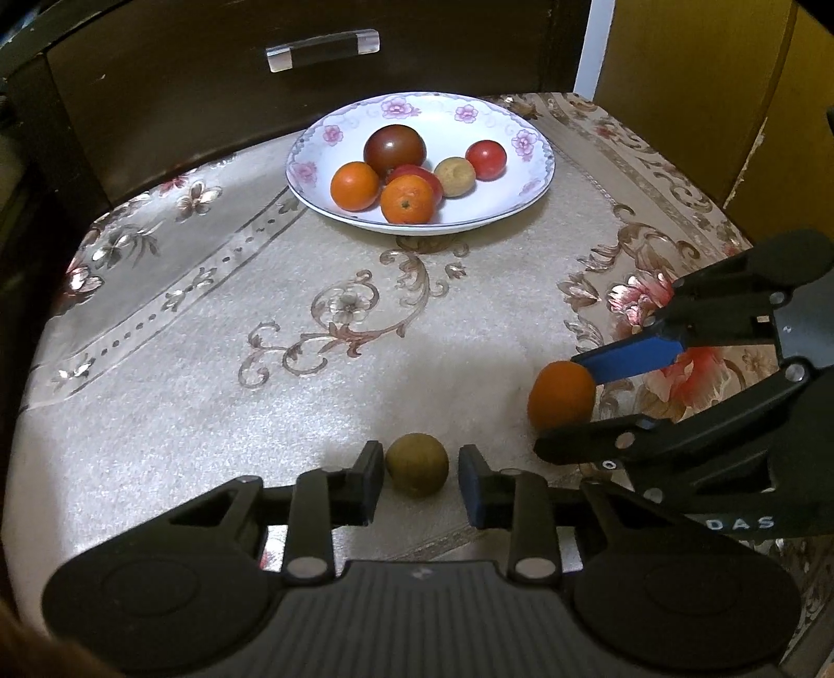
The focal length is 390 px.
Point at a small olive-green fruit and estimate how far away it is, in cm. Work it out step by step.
Position in the image: (415, 460)
Edges: (391, 475), (446, 453)
Span in pixels = sqrt((446 - 391)^2 + (475 - 453)^2) = 59 px
Physical span ≈ 2.2 cm
Distance = focal length * physical span / span in pixels = 390 * 2.2 / 59 = 14.5 cm
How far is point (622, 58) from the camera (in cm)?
60.0
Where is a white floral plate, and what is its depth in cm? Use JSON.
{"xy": [450, 123], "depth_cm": 27.7}
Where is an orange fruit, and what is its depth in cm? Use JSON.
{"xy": [563, 394], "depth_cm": 15.1}
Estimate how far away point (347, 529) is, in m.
0.151
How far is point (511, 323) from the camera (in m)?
0.203
